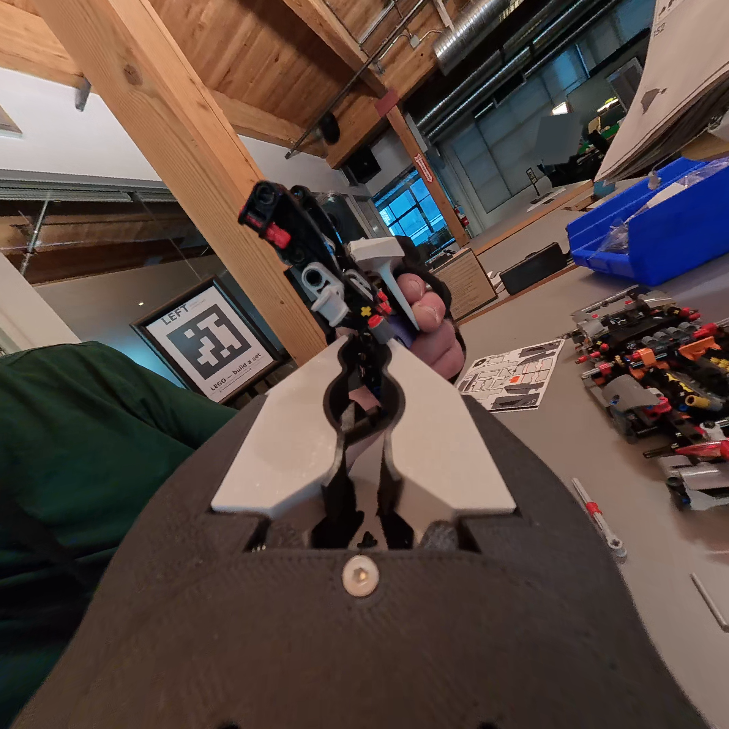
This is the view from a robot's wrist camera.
Query: Range to the large part-built lego chassis seen at (662, 374)?
Result: The depth of the large part-built lego chassis seen at (662, 374) is 0.24 meters.
Query: Taking depth into account, what's the distance between the sticker sheet seen at (513, 374) and the large part-built lego chassis seen at (662, 374)?
Result: The sticker sheet seen at (513, 374) and the large part-built lego chassis seen at (662, 374) sit about 0.20 meters from each other.
Query: Depth to the sticker sheet seen at (513, 374), please.
Result: The estimated depth of the sticker sheet seen at (513, 374) from the camera is 0.44 meters.
Query: Farther one, point (91, 189) or point (158, 128)?
Result: Between point (91, 189) and point (158, 128), the more distant from the lens is point (91, 189).
Query: Compute the depth of point (533, 335) in camera coordinates.
Result: In this image, the depth of point (533, 335) is roughly 0.51 meters.
